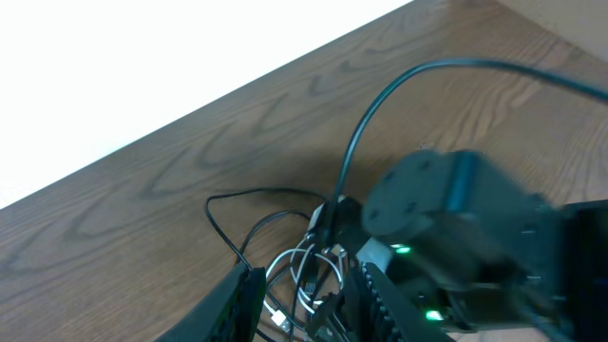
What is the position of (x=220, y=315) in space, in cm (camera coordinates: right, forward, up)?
(-1.7, 6.3, -2.9)

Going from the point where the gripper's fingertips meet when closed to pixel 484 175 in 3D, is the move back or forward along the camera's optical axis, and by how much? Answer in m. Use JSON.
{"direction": "forward", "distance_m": 0.041}

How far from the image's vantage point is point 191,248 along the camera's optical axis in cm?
42.8

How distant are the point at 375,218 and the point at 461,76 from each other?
0.56 metres

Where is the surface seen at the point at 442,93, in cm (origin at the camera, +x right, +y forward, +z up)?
(26.1, 59.0, 15.0)

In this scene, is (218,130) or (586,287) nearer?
(586,287)

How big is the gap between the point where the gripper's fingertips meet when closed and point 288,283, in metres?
0.34

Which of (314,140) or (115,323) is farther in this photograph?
(314,140)

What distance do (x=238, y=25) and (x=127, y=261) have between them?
386 mm

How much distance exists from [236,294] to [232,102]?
528mm

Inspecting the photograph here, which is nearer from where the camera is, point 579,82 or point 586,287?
point 586,287

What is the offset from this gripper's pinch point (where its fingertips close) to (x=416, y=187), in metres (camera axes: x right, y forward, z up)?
(0.056, 0.059, 0.026)

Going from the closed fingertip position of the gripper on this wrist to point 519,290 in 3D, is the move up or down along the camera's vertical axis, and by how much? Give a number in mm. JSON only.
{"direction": "down", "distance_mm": 21}

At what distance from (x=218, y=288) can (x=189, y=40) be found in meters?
0.46

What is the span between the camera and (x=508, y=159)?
20.41 inches

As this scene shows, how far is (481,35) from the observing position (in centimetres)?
68.1

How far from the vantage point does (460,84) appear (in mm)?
603

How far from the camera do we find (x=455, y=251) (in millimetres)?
140

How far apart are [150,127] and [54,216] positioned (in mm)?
188

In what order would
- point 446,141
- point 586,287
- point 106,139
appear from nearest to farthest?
point 586,287, point 106,139, point 446,141

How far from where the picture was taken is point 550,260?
0.476 feet

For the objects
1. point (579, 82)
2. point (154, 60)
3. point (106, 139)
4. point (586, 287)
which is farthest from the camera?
point (579, 82)

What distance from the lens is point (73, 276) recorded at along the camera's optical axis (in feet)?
1.33

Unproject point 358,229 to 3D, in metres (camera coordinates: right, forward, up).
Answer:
(0.041, 0.244, -0.046)

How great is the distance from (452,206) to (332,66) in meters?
0.54

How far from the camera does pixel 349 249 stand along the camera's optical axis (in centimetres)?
24.0

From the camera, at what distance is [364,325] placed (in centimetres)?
8.3
